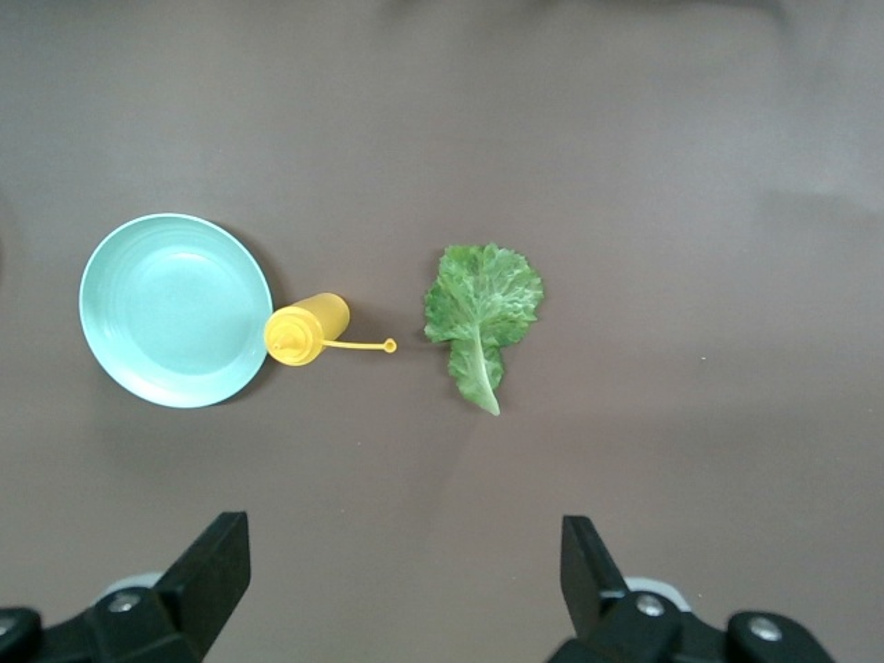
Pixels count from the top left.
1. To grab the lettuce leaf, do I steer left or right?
Hmm, right.
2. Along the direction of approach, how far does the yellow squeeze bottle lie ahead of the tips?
Around 10.1 inches to go.
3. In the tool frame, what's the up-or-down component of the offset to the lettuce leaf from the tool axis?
Looks like 2.1 inches up.
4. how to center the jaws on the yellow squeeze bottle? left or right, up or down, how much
Jog 3.7 inches left and 1.4 inches up.
